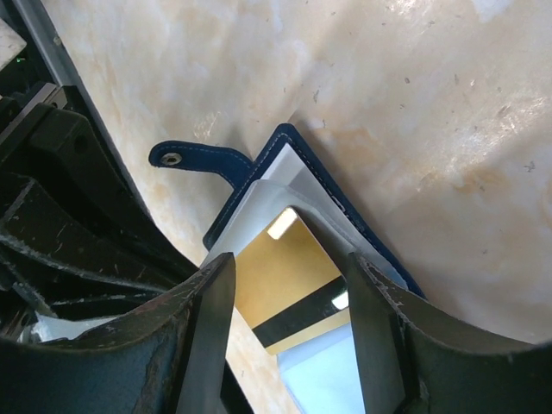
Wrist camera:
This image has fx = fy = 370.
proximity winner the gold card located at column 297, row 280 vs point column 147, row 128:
gold card located at column 297, row 280
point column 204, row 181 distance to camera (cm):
22.7
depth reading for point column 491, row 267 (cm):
11.8
